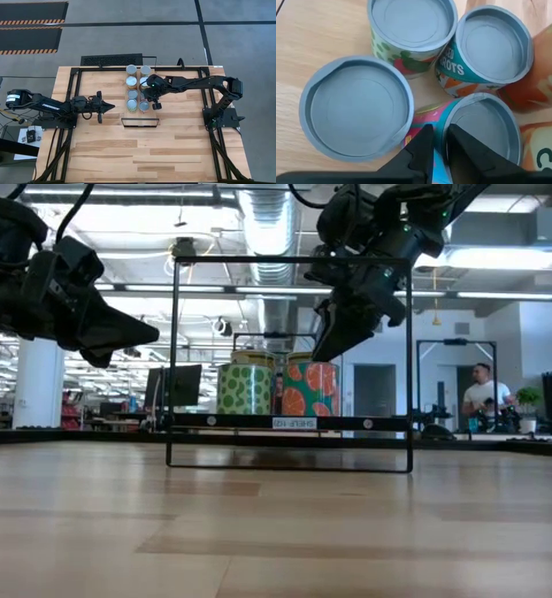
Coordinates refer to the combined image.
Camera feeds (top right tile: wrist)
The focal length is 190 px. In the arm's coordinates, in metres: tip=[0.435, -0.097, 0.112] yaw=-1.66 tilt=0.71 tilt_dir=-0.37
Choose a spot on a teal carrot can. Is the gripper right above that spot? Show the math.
Teal carrot can: pixel (492, 46)
Going straight down, the gripper lands at: (420, 142)
Gap right in the image ≈ 0.044 m
Gap up in the image ≈ 0.067 m
Image right, in the arm's axes = (cos(yaw), sin(yaw)) = (cos(-1.66), sin(-1.66)) = (-0.089, -0.996)
Image up, in the arm's axes = (-sin(yaw), cos(yaw)) = (0.996, -0.089)
Move = gap right × image right + gap up × image up = 0.044 × (-0.089, -0.996) + 0.067 × (0.996, -0.089) = (0.063, -0.050) m
New position = tip + move = (0.435, -0.097) + (0.063, -0.050) = (0.498, -0.147) m
Length of the move = √(0.063² + (-0.050)²) = 0.080 m
Lined up (within 0.02 m)? 0.080 ≥ 0.02, so no
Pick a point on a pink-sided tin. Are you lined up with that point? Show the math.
Pink-sided tin: pixel (482, 132)
Going straight down, the gripper lands at: (420, 142)
Gap right in the image ≈ 0.028 m
Gap up in the image ≈ 0.001 m
Image right, in the arm's axes = (cos(yaw), sin(yaw)) = (cos(-1.66), sin(-1.66)) = (-0.089, -0.996)
Image up, in the arm's axes = (-sin(yaw), cos(yaw)) = (0.996, -0.089)
Move = gap right × image right + gap up × image up = 0.028 × (-0.089, -0.996) + 0.001 × (0.996, -0.089) = (-0.001, -0.028) m
New position = tip + move = (0.435, -0.097) + (-0.001, -0.028) = (0.434, -0.125) m
Length of the move = √((-0.001)² + (-0.028)²) = 0.028 m
Lined up (within 0.02 m)? 0.028 ≥ 0.02, so no
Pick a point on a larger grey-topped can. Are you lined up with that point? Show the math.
Larger grey-topped can: pixel (356, 112)
Going straight down, the gripper lands at: (420, 142)
Gap right in the image ≈ -0.050 m
Gap up in the image ≈ 0.012 m
Image right, in the arm's axes = (cos(yaw), sin(yaw)) = (cos(-1.66), sin(-1.66)) = (-0.089, -0.996)
Image up, in the arm's axes = (-sin(yaw), cos(yaw)) = (0.996, -0.089)
Move = gap right × image right + gap up × image up = -0.050 × (-0.089, -0.996) + 0.012 × (0.996, -0.089) = (0.016, 0.049) m
New position = tip + move = (0.435, -0.097) + (0.016, 0.049) = (0.451, -0.048) m
Length of the move = √(0.016² + 0.049²) = 0.052 m
Lined up (within 0.02 m)? 0.052 ≥ 0.02, so no
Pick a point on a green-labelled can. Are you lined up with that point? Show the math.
Green-labelled can: pixel (410, 20)
Going straight down, the gripper lands at: (420, 142)
Gap right in the image ≈ -0.019 m
Gap up in the image ≈ 0.080 m
Image right, in the arm's axes = (cos(yaw), sin(yaw)) = (cos(-1.66), sin(-1.66)) = (-0.089, -0.996)
Image up, in the arm's axes = (-sin(yaw), cos(yaw)) = (0.996, -0.089)
Move = gap right × image right + gap up × image up = -0.019 × (-0.089, -0.996) + 0.080 × (0.996, -0.089) = (0.081, 0.012) m
New position = tip + move = (0.435, -0.097) + (0.081, 0.012) = (0.516, -0.085) m
Length of the move = √(0.081² + 0.012²) = 0.082 m
Lined up (within 0.02 m)? 0.082 ≥ 0.02, so no
